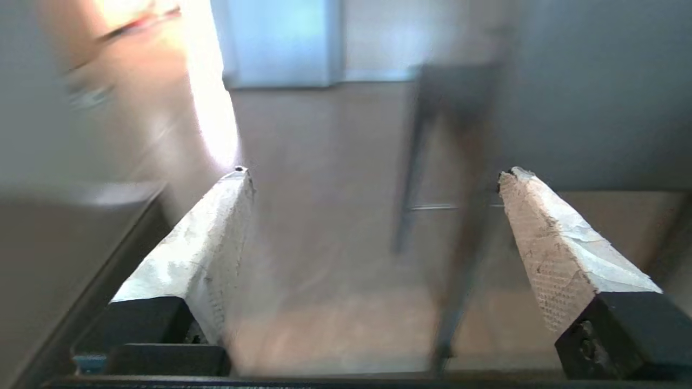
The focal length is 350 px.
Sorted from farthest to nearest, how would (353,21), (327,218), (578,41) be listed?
(353,21)
(327,218)
(578,41)

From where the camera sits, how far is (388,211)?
3.897 ft

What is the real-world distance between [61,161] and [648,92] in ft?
3.819

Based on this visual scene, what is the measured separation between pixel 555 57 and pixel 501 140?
0.374 feet

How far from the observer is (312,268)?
0.994m

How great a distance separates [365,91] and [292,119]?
50.3cm

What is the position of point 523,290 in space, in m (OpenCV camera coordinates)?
(0.472, 0.246, 0.940)

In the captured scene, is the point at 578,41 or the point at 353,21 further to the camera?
the point at 353,21

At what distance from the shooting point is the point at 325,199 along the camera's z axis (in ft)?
4.043

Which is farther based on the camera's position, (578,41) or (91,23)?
(91,23)

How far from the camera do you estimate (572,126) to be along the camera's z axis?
1.370ft

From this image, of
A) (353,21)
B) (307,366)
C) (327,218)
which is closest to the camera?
(307,366)

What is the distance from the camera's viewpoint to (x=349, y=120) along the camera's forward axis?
1.693m

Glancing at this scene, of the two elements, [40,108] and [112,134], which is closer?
[40,108]

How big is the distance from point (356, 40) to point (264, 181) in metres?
1.177

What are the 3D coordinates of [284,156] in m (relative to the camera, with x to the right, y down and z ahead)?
(-0.260, -0.177, 1.435)

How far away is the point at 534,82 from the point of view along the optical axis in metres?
0.398

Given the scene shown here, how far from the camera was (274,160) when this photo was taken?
4.658ft

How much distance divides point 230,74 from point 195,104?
36.2 centimetres

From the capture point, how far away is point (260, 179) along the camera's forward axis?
131.3 cm

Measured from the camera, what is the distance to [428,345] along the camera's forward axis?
0.827 m

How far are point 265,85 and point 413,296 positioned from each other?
1.562 m

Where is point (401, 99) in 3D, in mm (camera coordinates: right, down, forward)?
(289, -543, 1881)
